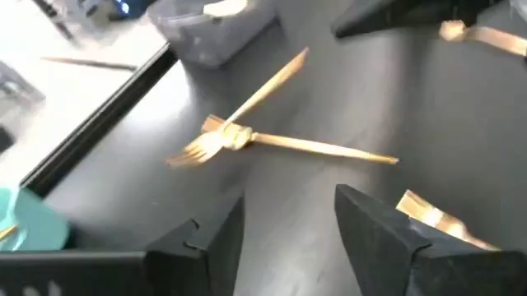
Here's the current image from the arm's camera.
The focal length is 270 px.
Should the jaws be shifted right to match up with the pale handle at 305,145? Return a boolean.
True
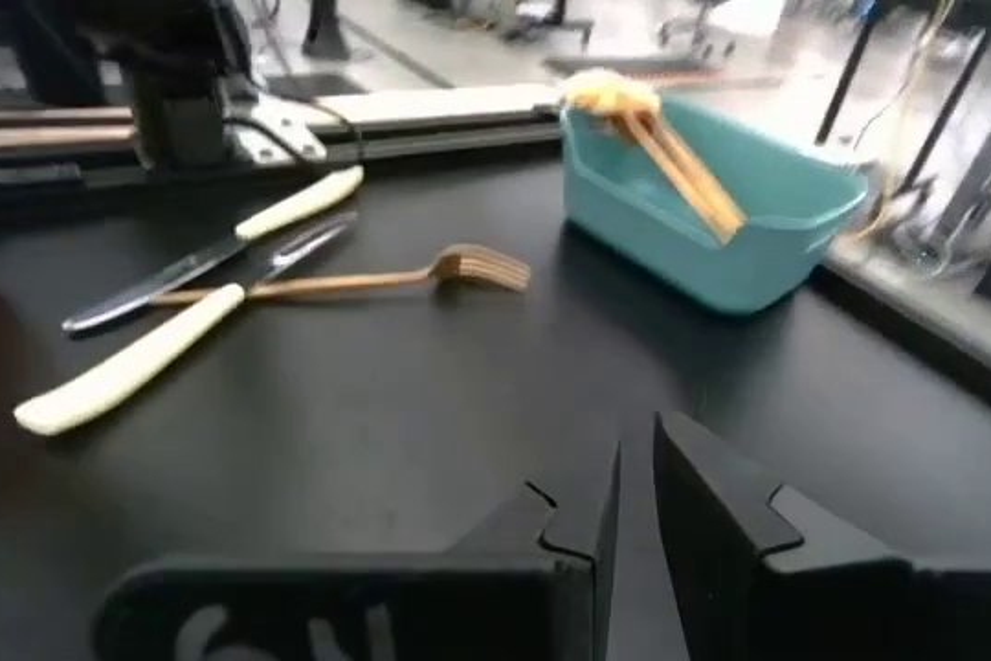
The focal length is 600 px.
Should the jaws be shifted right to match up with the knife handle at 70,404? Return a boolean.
False
